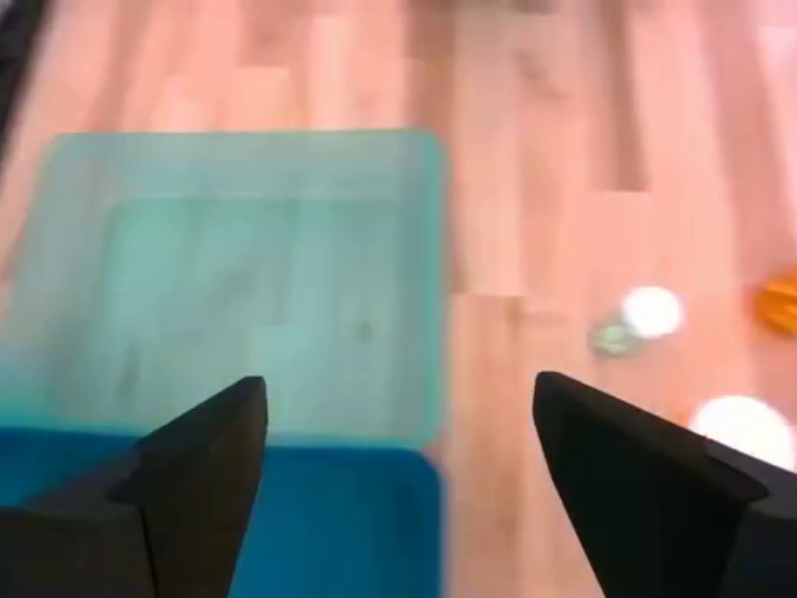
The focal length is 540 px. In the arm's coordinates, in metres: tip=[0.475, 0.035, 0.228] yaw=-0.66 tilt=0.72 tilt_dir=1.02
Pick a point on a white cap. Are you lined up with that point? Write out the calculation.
White cap: pixel (734, 421)
Going straight down, the gripper lands at: (401, 473)
Offset right in the picture: about 0.160 m
Offset up in the picture: about 0.019 m
Picture right, in the arm's axes = (cos(yaw), sin(yaw)) = (cos(-0.66), sin(-0.66)) = (0.790, -0.613)
Picture up, in the arm's axes = (-sin(yaw), cos(yaw)) = (0.613, 0.790)
Move = offset right * picture right + offset up * picture up = 0.160 * (0.790, -0.613) + 0.019 * (0.613, 0.790) = (0.138, -0.083) m
New position = tip + move = (0.475, 0.035) + (0.138, -0.083) = (0.613, -0.048) m
Length of the move = sqrt(0.138^2 + (-0.083)^2) = 0.161 m
Lined up (within 0.02 m)? 0.161 >= 0.02, so no
